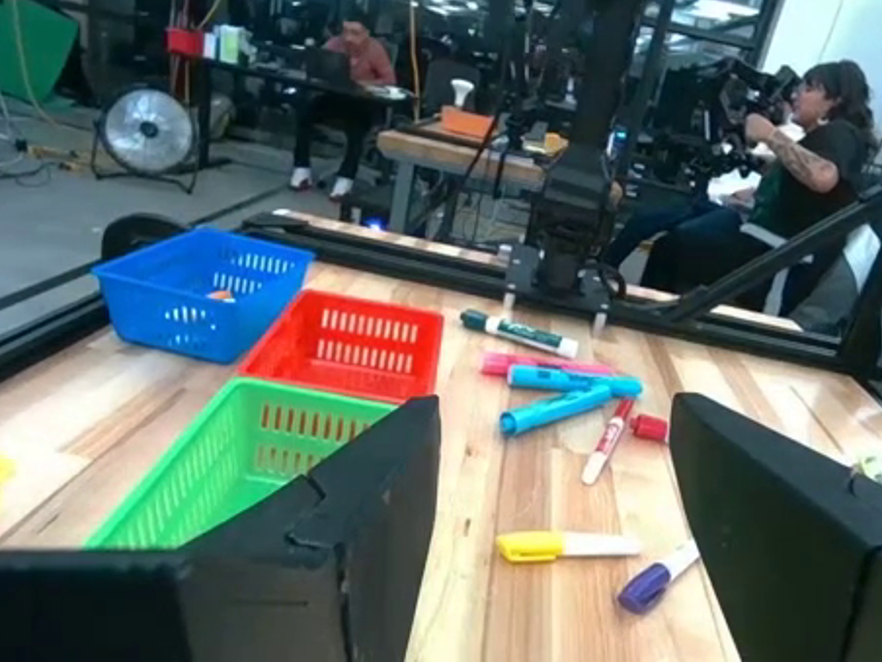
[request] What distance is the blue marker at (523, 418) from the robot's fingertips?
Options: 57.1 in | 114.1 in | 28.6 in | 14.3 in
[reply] 14.3 in
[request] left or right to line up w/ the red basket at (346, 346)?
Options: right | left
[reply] left
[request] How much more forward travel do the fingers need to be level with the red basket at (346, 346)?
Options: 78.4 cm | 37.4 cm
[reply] 37.4 cm
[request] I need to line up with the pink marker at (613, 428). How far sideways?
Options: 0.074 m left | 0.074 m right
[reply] 0.074 m right
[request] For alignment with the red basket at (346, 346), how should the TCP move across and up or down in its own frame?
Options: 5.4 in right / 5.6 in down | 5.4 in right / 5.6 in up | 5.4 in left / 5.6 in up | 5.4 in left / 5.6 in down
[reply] 5.4 in left / 5.6 in down
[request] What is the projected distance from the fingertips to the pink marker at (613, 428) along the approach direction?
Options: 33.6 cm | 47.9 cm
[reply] 33.6 cm
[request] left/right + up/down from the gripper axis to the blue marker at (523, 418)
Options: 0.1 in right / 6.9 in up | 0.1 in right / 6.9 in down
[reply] 0.1 in right / 6.9 in down
